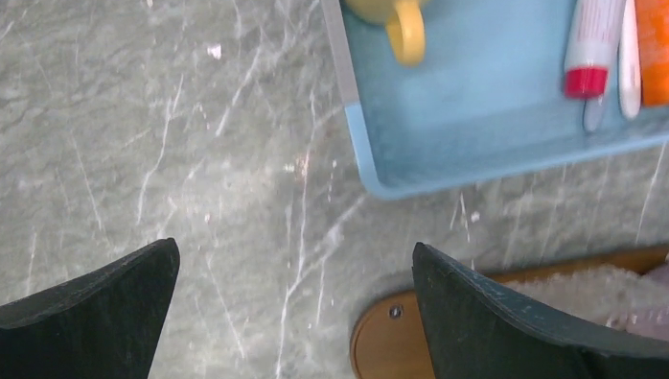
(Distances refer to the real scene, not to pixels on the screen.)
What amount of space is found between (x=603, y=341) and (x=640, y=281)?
279 mm

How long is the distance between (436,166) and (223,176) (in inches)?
7.08

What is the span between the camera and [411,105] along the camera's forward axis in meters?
0.349

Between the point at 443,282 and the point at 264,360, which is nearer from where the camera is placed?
the point at 443,282

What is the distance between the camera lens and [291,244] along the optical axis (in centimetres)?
35.6

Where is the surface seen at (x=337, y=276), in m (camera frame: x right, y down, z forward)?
(0.003, 0.076, 0.359)

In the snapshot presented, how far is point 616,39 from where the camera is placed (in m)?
0.325

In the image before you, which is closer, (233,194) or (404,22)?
(404,22)

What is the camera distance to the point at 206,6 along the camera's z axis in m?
0.341

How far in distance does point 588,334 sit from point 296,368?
0.328 meters

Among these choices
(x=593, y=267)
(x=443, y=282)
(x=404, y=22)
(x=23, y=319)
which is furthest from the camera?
(x=593, y=267)

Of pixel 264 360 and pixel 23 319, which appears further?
pixel 264 360

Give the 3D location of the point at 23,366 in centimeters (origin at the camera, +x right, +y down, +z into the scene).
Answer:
(-5.4, 3.1, 6.7)

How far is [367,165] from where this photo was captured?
27.0cm

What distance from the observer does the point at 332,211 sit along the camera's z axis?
355 mm

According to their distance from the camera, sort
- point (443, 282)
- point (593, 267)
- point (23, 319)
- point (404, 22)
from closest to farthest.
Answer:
point (23, 319) → point (443, 282) → point (404, 22) → point (593, 267)

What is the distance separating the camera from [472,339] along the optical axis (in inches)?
3.79

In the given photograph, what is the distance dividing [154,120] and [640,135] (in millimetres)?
366

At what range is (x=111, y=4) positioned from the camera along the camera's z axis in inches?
13.30

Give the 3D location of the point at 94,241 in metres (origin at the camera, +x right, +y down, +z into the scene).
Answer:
(-0.212, 0.046, 0.350)

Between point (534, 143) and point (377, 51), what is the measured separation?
151mm

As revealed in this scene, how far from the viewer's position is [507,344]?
80mm

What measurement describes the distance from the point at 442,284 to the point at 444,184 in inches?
6.31
